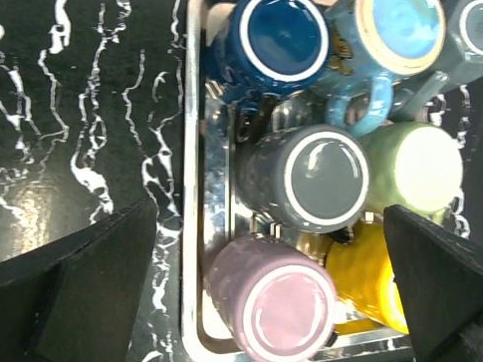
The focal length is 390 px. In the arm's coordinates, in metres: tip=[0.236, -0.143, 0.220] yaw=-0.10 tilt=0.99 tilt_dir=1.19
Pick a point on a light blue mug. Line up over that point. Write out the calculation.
Light blue mug: at (387, 27)
Where the gripper would land: (186, 196)
Offset right in the image ~ 0.126 m
Offset up in the image ~ 0.127 m
Image right, in the arm's axes = (cos(yaw), sin(yaw)) = (cos(-0.10), sin(-0.10)) = (0.995, -0.100)
Image up, in the arm's axes = (-sin(yaw), cos(yaw)) = (0.100, 0.995)
Move = offset right * image right + offset up * image up = 0.126 * (0.995, -0.100) + 0.127 * (0.100, 0.995) = (0.138, 0.114) m
Target = tip + move = (0.236, -0.143) + (0.138, 0.114) = (0.374, -0.029) m
Length of the move = sqrt(0.138**2 + 0.114**2) = 0.179 m
Lined up to begin with (within 0.02 m)? 0.179 >= 0.02, so no
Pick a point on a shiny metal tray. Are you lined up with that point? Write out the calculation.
Shiny metal tray: at (214, 216)
Where the gripper would land: (186, 196)
Offset right in the image ~ 0.027 m
Offset up in the image ~ -0.019 m
Image right, in the arm's axes = (cos(yaw), sin(yaw)) = (cos(-0.10), sin(-0.10)) = (0.995, -0.100)
Image up, in the arm's axes = (-sin(yaw), cos(yaw)) = (0.100, 0.995)
Move = offset right * image right + offset up * image up = 0.027 * (0.995, -0.100) + (-0.019) * (0.100, 0.995) = (0.025, -0.022) m
Target = tip + move = (0.236, -0.143) + (0.025, -0.022) = (0.261, -0.165) m
Length of the move = sqrt(0.025**2 + (-0.022)**2) = 0.033 m
Lined up (within 0.02 m)? 0.033 >= 0.02, so no
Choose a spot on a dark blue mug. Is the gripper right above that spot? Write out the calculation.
Dark blue mug: at (270, 51)
Where the gripper would land: (186, 196)
Offset right in the image ~ 0.046 m
Offset up in the image ~ 0.107 m
Image right, in the arm's axes = (cos(yaw), sin(yaw)) = (cos(-0.10), sin(-0.10)) = (0.995, -0.100)
Image up, in the arm's axes = (-sin(yaw), cos(yaw)) = (0.100, 0.995)
Move = offset right * image right + offset up * image up = 0.046 * (0.995, -0.100) + 0.107 * (0.100, 0.995) = (0.056, 0.102) m
Target = tip + move = (0.236, -0.143) + (0.056, 0.102) = (0.292, -0.041) m
Length of the move = sqrt(0.056**2 + 0.102**2) = 0.116 m
Lined up (within 0.02 m)? 0.116 >= 0.02, so no
